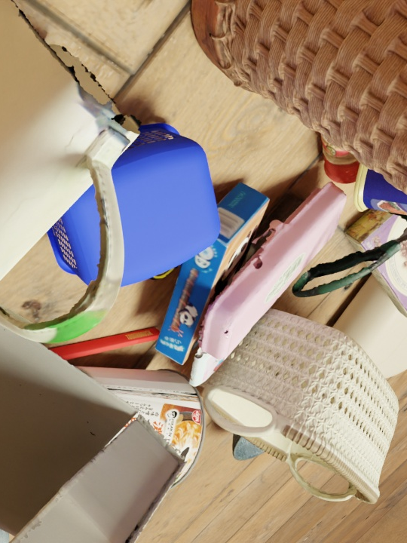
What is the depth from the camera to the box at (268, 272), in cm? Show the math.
Edge pixels: (345, 195), (189, 379)
Real span across the line of sight ≈ 23.0 cm
Span in pixels = √((345 − 189)² + (379 − 195)²) = 241 px
Focal length ≈ 690 px
Depth = focal length × real span / span in pixels = 690 × 23.0 / 241 = 65.9 cm
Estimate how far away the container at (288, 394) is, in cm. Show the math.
Edge pixels: (212, 374), (379, 497)
Real span across the line of sight ≈ 22.9 cm
Span in pixels = √((379 − 212)² + (497 − 374)²) = 207 px
Depth = focal length × real span / span in pixels = 690 × 22.9 / 207 = 76.3 cm
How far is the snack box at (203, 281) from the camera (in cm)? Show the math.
Edge pixels: (250, 187), (162, 353)
Real span across the line of sight ≈ 16.8 cm
Span in pixels = √((250 − 162)² + (353 − 187)²) = 188 px
Depth = focal length × real span / span in pixels = 690 × 16.8 / 188 = 61.7 cm
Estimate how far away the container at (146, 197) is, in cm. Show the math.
Edge pixels: (203, 148), (84, 282)
Real span across the line of sight ≈ 12.2 cm
Span in pixels = √((203 − 84)² + (282 − 148)²) = 179 px
Depth = focal length × real span / span in pixels = 690 × 12.2 / 179 = 47.0 cm
